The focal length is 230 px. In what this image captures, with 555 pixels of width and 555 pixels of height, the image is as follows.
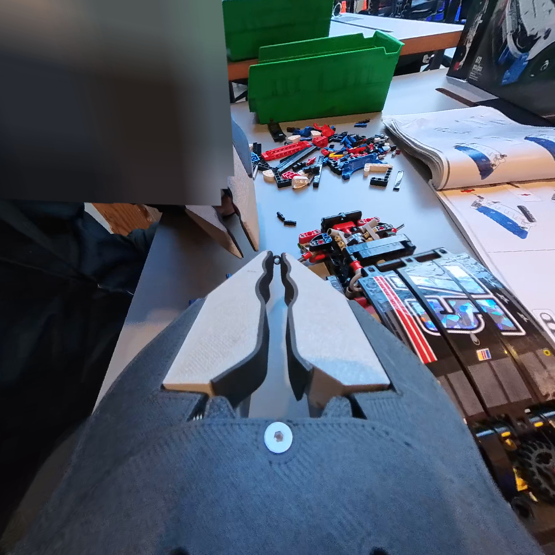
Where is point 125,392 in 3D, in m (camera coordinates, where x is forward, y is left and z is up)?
(0.062, 0.041, -0.031)

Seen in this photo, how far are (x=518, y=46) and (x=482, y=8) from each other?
151 millimetres

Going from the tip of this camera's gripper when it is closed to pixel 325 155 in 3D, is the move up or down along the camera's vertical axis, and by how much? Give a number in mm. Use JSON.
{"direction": "up", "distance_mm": 191}

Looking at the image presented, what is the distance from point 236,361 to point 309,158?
1.282 feet

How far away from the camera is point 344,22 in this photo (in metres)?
1.004

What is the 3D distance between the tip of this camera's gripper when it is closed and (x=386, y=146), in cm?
35.0

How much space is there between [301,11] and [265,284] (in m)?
0.793

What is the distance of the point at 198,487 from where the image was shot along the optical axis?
4.3cm

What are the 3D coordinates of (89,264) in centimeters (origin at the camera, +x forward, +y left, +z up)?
(25.4, 20.5, 1.4)

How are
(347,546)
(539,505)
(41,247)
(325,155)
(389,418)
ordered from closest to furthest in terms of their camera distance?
(347,546) < (389,418) < (539,505) < (41,247) < (325,155)

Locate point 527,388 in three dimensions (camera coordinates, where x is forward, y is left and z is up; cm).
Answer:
(10.7, -11.5, -5.1)

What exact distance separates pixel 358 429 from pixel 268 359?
146 millimetres

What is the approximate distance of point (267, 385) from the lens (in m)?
0.178

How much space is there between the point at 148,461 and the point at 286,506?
0.091 feet

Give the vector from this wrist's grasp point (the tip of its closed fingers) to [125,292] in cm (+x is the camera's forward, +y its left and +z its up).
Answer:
(12.8, 18.2, -3.2)

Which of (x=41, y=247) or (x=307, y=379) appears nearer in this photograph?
(x=307, y=379)

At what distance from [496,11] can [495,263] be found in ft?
1.999

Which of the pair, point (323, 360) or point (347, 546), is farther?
point (323, 360)

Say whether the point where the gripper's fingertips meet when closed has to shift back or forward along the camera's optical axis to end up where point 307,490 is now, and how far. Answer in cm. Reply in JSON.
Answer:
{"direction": "back", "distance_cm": 11.0}

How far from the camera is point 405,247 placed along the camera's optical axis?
0.601 ft

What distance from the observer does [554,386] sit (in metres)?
0.107

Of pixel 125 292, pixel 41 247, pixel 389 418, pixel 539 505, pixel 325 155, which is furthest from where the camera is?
pixel 325 155

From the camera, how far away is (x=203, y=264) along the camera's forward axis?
26.8 cm

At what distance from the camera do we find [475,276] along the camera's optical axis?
13.8 cm

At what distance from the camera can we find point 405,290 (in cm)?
13.7

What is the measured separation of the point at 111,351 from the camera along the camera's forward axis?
0.847ft
